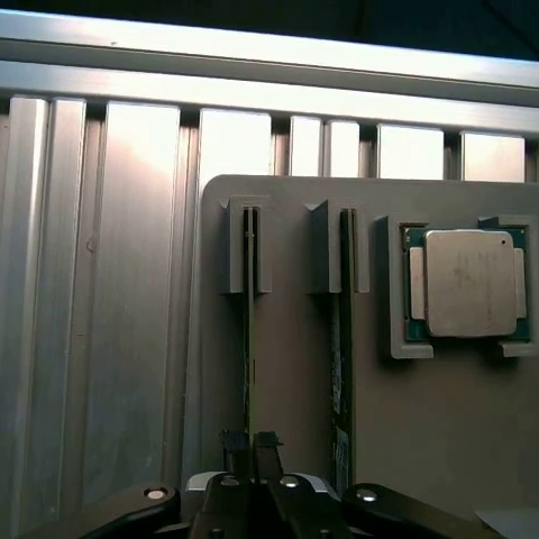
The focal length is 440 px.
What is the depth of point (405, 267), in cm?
17.4
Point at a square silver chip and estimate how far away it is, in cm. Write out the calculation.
Location: (468, 263)
Endpoints: (470, 230), (470, 337)
Size in pixels = 337 - 230 = 107 px
Actual size ≈ 4.2 cm
Depth = focal length * actual size / size in pixels = 440 * 4.2 / 107 = 17.3 cm
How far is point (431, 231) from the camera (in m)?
0.175
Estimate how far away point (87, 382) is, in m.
0.181
